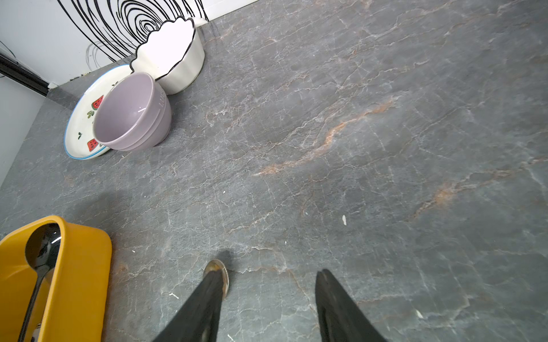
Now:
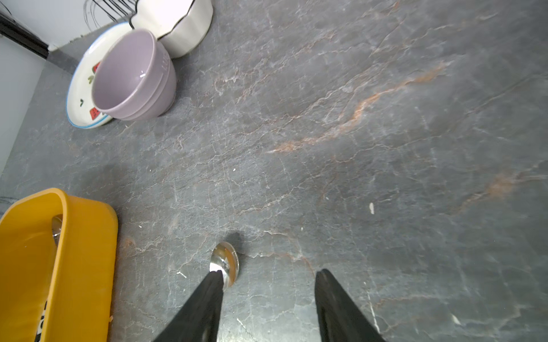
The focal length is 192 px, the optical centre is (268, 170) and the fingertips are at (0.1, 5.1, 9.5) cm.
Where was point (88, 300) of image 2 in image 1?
[79, 328]
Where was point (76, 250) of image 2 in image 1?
[71, 276]
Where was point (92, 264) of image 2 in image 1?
[85, 290]
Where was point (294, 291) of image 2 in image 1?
[281, 302]
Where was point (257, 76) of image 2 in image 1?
[243, 110]
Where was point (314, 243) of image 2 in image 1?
[297, 255]
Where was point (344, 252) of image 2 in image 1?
[323, 261]
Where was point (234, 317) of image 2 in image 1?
[225, 333]
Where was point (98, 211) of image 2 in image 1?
[94, 236]
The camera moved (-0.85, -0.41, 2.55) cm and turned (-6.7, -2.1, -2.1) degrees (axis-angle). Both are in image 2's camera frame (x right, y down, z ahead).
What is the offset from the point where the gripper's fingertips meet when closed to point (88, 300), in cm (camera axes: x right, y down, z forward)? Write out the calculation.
Same point in image 1: (79, 328)
Lens distortion: small
Corrected for the turn = (79, 328) rotated by (6.7, 2.1, 2.1) degrees = (102, 283)
Disparity in y = 283 - 300 = -17 px
Pixels from centre = 283 - 170 = 113 px
Depth = (focal length · move down - pixels from centre · move ahead) / disparity = (192 · (-0.41) - 113 · 2.55) / (-17) = (-78.72 - 288.15) / (-17) = -366.87 / (-17) = 21.6 cm
Right of the camera ≈ -20.3 cm
Down from the camera ≈ 13.8 cm
Offset = (right, down, depth) - fingertips = (-20.3, 13.8, 21.6) - (0.1, 5.1, 9.5) = (-20.4, 8.7, 12.1) cm
If I closed now, would that point be between the fingertips? no
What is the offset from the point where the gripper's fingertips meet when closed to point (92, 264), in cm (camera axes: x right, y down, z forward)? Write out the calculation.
Same point in image 1: (85, 290)
Lens distortion: small, but non-square pixels can throw off triangulation
Depth ≈ 21.7 cm
Right of the camera ≈ -19.9 cm
Down from the camera ≈ 10.0 cm
Offset = (right, down, depth) - fingertips = (-19.9, 10.0, 21.7) - (0.1, 5.1, 9.5) = (-20.0, 4.9, 12.2) cm
If I closed now, would that point be between the fingertips? no
